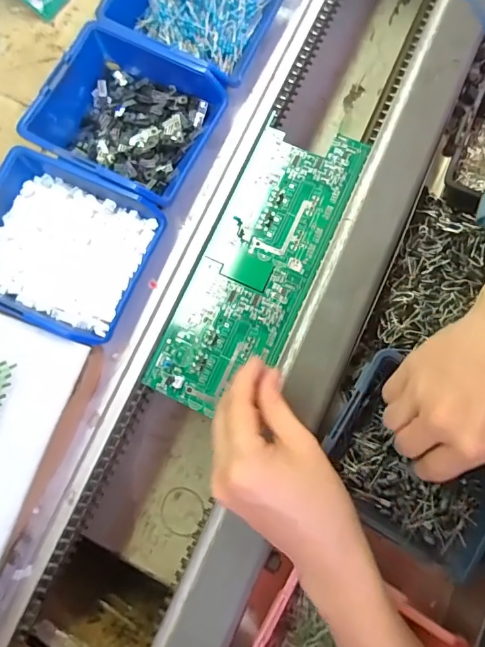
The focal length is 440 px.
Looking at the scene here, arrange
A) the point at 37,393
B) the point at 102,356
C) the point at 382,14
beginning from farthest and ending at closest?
1. the point at 382,14
2. the point at 102,356
3. the point at 37,393

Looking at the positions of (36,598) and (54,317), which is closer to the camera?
(54,317)

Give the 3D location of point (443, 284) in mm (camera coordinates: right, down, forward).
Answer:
(178, -36, 378)

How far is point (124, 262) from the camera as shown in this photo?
35.6 centimetres

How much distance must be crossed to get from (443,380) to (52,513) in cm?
30.5

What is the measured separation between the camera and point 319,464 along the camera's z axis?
0.895 feet

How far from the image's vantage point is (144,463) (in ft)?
1.54

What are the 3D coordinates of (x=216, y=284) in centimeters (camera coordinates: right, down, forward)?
(-2.2, -3.6, 37.6)

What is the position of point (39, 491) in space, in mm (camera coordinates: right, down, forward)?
(-153, 123, 366)

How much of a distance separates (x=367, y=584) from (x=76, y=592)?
330 mm

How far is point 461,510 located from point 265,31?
1.411 ft

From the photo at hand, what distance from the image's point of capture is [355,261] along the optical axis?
1.157 feet

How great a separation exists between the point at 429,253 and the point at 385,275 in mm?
49

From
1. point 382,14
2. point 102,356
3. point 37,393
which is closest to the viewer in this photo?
point 37,393

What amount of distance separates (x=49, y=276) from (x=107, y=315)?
0.185 feet

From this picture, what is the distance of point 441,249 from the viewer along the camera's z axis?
37.1cm

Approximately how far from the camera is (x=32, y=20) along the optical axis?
405mm

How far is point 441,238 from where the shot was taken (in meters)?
0.37

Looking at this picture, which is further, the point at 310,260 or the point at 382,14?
the point at 382,14

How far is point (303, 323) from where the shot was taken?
356 millimetres

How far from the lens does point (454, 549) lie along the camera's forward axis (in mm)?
353

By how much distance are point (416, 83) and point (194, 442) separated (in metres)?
0.40
